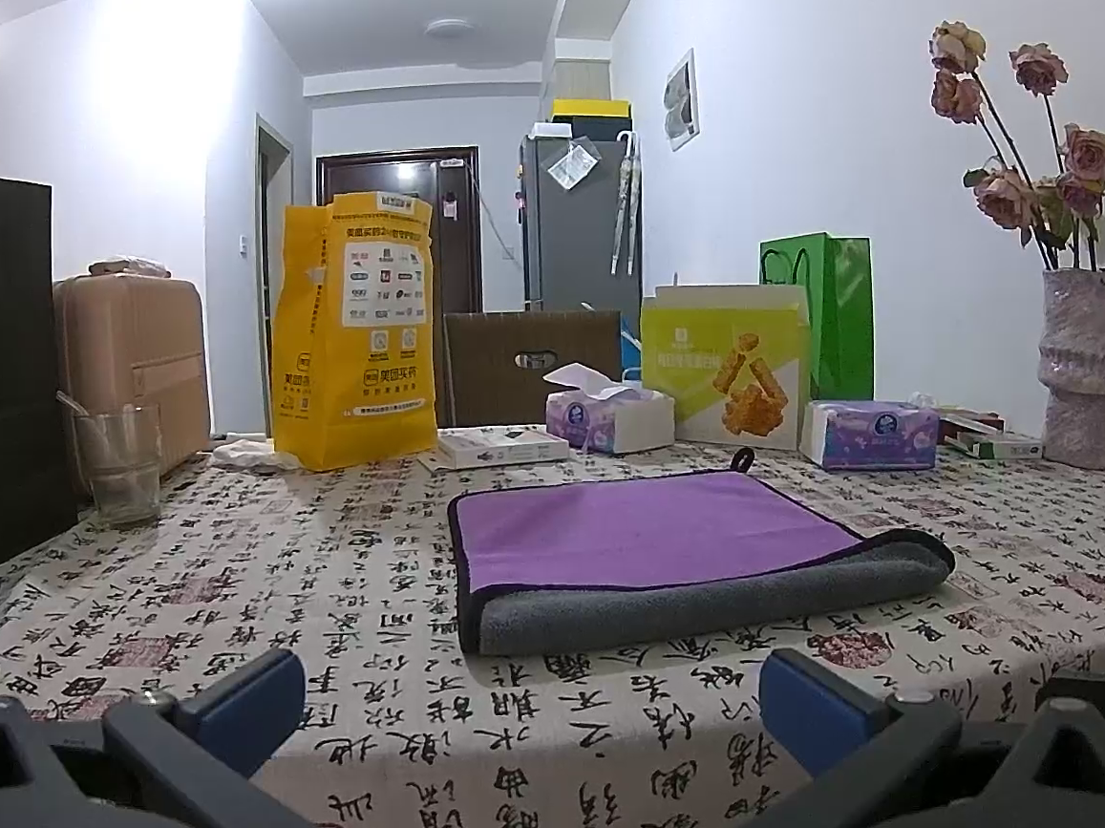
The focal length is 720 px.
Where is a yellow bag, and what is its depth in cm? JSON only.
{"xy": [355, 329], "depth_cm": 73.7}
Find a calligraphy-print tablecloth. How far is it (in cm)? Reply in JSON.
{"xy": [366, 605], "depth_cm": 40.0}
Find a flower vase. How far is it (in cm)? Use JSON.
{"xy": [1086, 369], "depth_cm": 63.6}
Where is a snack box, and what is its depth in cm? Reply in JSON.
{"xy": [729, 379], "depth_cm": 82.6}
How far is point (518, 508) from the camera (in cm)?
58.1
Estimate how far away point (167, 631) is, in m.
0.360
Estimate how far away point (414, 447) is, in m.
0.839
